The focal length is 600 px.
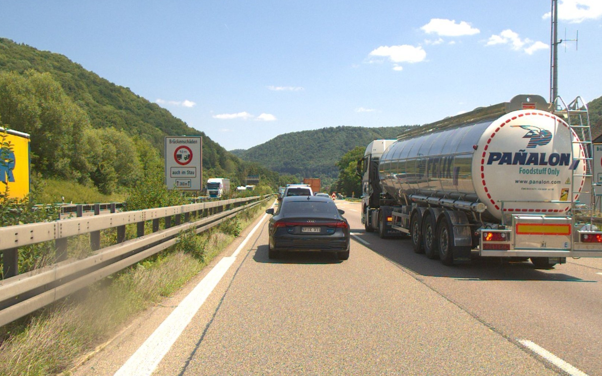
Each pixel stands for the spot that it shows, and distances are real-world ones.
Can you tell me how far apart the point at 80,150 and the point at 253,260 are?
6432cm

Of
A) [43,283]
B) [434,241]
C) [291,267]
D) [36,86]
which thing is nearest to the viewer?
[43,283]

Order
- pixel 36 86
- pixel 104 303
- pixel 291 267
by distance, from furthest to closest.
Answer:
pixel 36 86, pixel 291 267, pixel 104 303

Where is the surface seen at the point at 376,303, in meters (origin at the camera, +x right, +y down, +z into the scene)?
(1.06, 1.54, 8.34)

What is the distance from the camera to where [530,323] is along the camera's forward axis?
716 centimetres

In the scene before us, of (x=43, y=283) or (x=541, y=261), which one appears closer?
(x=43, y=283)

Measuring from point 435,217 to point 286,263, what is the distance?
3717 mm

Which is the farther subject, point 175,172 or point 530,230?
point 175,172

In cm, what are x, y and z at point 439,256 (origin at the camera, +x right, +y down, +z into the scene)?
(322, 151, 1379)

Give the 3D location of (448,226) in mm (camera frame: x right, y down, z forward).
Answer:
(3197, 797, 12900)

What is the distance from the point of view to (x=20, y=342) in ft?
16.4

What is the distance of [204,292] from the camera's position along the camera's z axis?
9.10 meters

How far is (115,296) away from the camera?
719cm

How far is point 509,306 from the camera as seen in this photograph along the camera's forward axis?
8.29 metres

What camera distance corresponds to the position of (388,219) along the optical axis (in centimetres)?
1975

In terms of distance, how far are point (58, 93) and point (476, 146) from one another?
60586mm

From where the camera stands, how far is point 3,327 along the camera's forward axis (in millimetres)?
4666

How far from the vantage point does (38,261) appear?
6857 millimetres

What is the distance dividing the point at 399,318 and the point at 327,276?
3.99 meters

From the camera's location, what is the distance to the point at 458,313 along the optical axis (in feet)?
25.2

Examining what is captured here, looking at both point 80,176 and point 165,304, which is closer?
point 165,304

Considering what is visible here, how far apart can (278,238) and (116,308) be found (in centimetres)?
602

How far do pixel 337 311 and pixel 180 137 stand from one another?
16.4 meters
